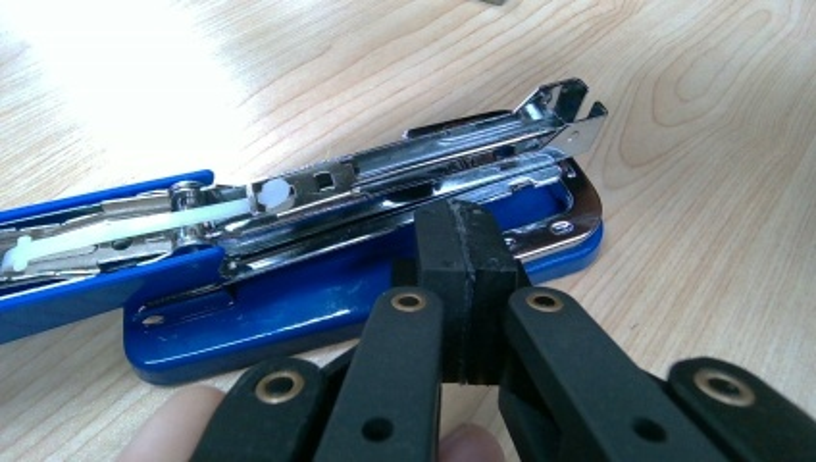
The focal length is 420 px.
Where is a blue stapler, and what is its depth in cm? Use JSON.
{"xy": [241, 268], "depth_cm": 9.7}
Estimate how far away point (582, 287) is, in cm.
12.3
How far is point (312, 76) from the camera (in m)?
0.174
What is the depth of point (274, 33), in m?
0.190
